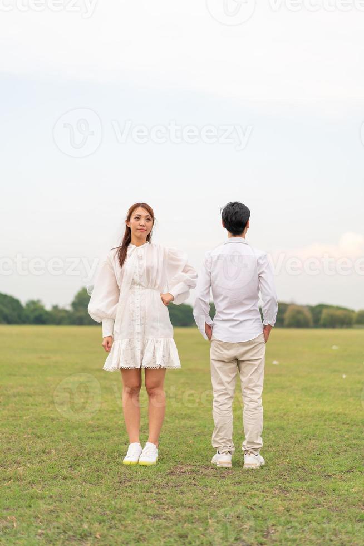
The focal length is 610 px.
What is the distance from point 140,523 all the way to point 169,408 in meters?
4.36

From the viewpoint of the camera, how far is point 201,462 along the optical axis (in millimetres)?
4789

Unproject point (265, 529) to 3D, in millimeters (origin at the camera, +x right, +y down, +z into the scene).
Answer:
(451, 1378, 3295)

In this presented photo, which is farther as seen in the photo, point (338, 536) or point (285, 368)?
point (285, 368)

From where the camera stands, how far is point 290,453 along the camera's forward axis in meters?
5.15

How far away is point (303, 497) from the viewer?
383cm

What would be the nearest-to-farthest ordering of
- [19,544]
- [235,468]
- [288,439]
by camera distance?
[19,544]
[235,468]
[288,439]

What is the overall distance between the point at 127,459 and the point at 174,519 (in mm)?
1301

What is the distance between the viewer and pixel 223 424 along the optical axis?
15.0 feet

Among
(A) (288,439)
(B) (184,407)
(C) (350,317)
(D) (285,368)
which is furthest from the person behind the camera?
(C) (350,317)

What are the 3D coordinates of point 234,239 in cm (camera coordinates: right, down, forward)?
(40, -25, 466)

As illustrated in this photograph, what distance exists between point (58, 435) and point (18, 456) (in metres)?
0.86

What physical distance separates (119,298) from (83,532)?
1.97 m

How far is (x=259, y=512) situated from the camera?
3492 millimetres

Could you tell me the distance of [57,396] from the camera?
8.61 meters

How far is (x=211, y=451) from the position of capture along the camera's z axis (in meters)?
5.21

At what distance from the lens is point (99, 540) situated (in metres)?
3.16

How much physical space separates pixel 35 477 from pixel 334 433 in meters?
3.13

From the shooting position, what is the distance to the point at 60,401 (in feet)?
27.1

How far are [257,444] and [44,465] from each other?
1642mm

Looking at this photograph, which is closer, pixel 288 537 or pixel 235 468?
pixel 288 537

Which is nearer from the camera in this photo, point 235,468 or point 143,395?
point 235,468

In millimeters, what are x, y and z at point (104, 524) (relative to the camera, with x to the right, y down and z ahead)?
(-423, 1379, 3357)
